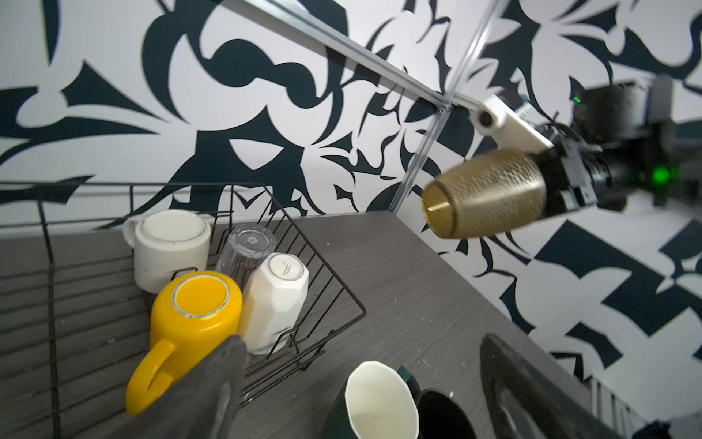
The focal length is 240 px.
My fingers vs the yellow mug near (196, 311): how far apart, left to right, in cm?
Left by 15.3 cm.
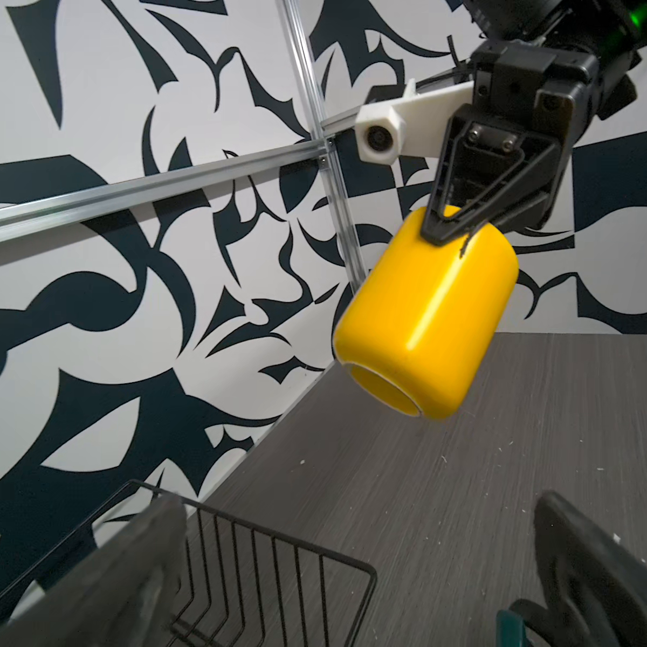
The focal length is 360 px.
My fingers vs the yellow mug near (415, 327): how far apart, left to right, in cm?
Right by 3.3 cm.
